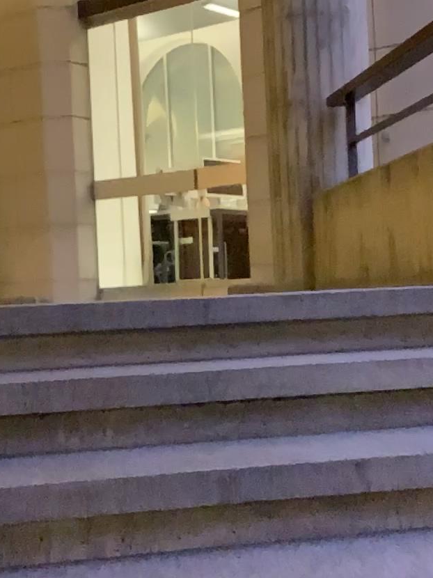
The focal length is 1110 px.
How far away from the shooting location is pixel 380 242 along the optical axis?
4.39 m

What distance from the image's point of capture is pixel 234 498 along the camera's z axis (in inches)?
80.6

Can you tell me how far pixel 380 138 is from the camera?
4.54m

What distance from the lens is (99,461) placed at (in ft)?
6.92

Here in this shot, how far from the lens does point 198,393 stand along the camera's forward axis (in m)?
2.38

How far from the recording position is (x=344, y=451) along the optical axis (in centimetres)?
208

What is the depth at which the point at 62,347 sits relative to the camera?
256cm

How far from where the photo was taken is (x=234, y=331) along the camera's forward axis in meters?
2.67
